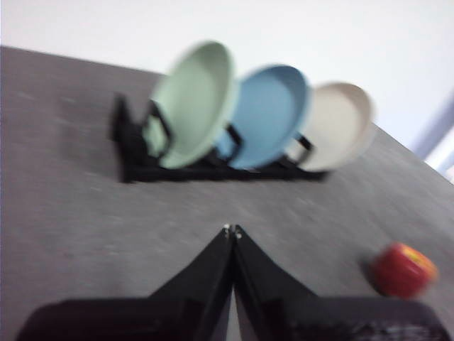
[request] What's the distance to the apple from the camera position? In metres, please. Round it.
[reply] 0.42
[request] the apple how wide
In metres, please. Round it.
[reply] 0.07
